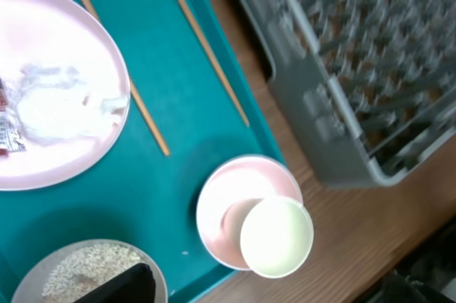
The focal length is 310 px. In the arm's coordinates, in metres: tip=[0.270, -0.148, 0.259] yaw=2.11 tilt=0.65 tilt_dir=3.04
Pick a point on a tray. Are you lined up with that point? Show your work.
Tray: at (127, 203)
Spot straight below the gripper: (168, 212)
Gap right in the picture ≈ -0.041 m
Gap up in the picture ≈ 0.009 m
Picture right, in the arm's axes = (cos(yaw), sin(yaw)) = (cos(2.11), sin(2.11)) = (-0.513, 0.858)
Picture up, in the arm's axes = (-sin(yaw), cos(yaw)) = (-0.858, -0.513)
Move = gap right · picture right + gap up · picture up = -0.041 · (-0.513, 0.858) + 0.009 · (-0.858, -0.513) = (0.013, -0.040) m
New position = tip + move = (0.270, -0.148) + (0.013, -0.040) = (0.283, -0.188) m
Distance to move = √(0.013² + (-0.040)²) = 0.042 m
Lined up (within 0.02 m)? 0.042 ≥ 0.02, so no
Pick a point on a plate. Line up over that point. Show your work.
Plate: at (45, 31)
Spot straight below the gripper: (168, 212)
Gap right in the picture ≈ -0.117 m
Gap up in the picture ≈ 0.170 m
Picture right, in the arm's axes = (cos(yaw), sin(yaw)) = (cos(2.11), sin(2.11)) = (-0.513, 0.858)
Picture up, in the arm's axes = (-sin(yaw), cos(yaw)) = (-0.858, -0.513)
Move = gap right · picture right + gap up · picture up = -0.117 · (-0.513, 0.858) + 0.170 · (-0.858, -0.513) = (-0.086, -0.188) m
New position = tip + move = (0.270, -0.148) + (-0.086, -0.188) = (0.184, -0.336) m
Distance to move = √((-0.086)² + (-0.188)²) = 0.207 m
Lined up to begin with (within 0.02 m)? 0.207 ≥ 0.02, so no
